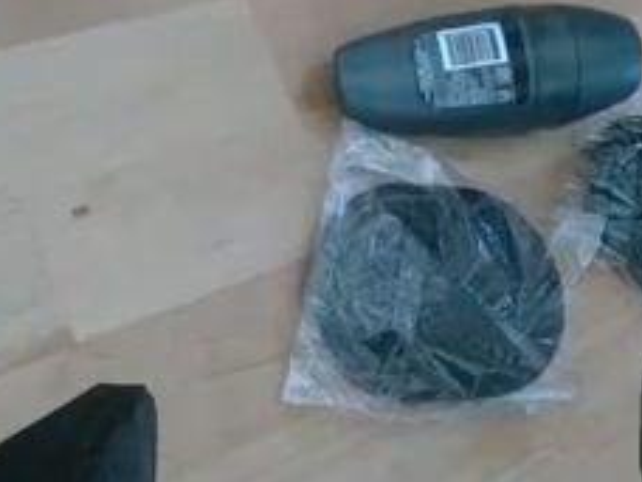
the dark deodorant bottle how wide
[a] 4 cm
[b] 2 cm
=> a
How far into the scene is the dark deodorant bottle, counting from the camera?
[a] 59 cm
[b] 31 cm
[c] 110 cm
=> b
